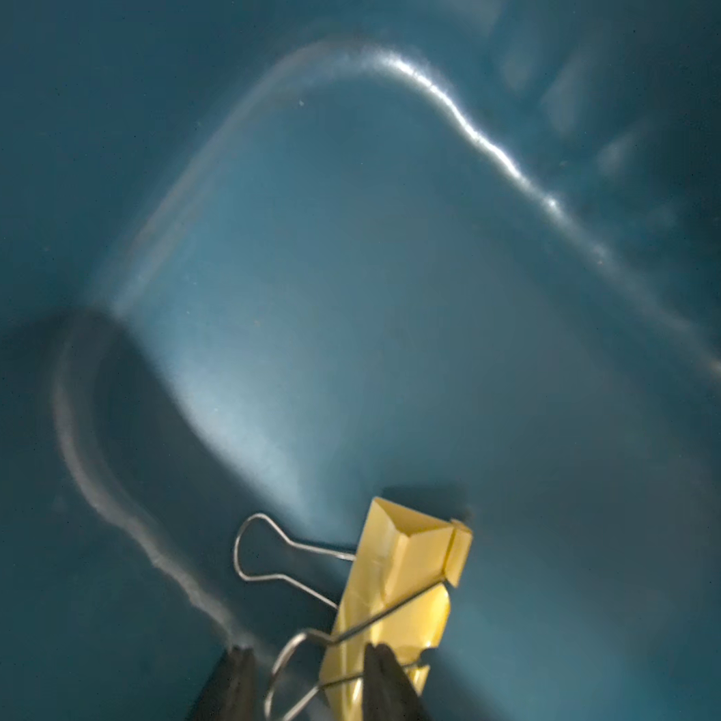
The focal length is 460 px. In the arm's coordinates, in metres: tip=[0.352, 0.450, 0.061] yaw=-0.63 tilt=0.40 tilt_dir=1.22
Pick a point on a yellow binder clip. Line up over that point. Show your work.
Yellow binder clip: at (412, 550)
Spot straight below the gripper: (325, 591)
Gap right in the picture ≈ 0.023 m
Gap up in the picture ≈ 0.016 m
Picture right, in the arm's axes = (cos(yaw), sin(yaw)) = (cos(-0.63), sin(-0.63)) = (0.808, -0.589)
Picture up, in the arm's axes = (-sin(yaw), cos(yaw)) = (0.589, 0.808)
Move = gap right · picture right + gap up · picture up = 0.023 · (0.808, -0.589) + 0.016 · (0.589, 0.808) = (0.028, -0.001) m
Target = tip + move = (0.352, 0.450) + (0.028, -0.001) = (0.380, 0.449) m
Length of the move = √(0.028² + (-0.001)²) = 0.028 m
Already lined up (within 0.02 m)? 0.028 ≥ 0.02, so no
